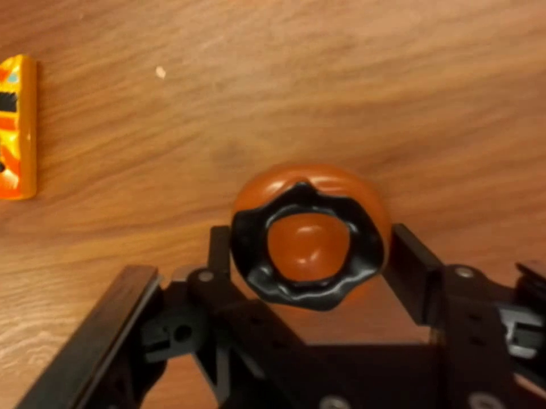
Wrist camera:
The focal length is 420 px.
Q: Estimate the distance from the camera to the doughnut plush toy @ <309, 245>. Report lengths in inches. Round it. Tell me briefly.
A: About 6 inches from the camera.
Q: What's the distance from my viewpoint to the spot at <34, 388>? Report lengths in inches. Round it. Tell me briefly.
A: 3 inches, roughly.
Q: Find the depth of the spot at <490, 283>. Report lengths in inches. Round it. Answer in a sentence.
A: Its depth is about 5 inches.
Q: Please report the distance between the lens and the spot at <353, 187>. Report lengths in inches. Round it. Tell me briefly.
A: 6 inches, roughly.
Q: Can you estimate how far the spot at <490, 283> is from the doughnut plush toy @ <309, 245>? Report lengths in inches. Round it. Answer in a sentence.
A: My estimate is 2 inches.
Q: Which of the spot at <253, 348> and the spot at <34, 40> is at the greater distance from the camera? Answer in a sentence.
A: The spot at <34, 40> lies farther out.
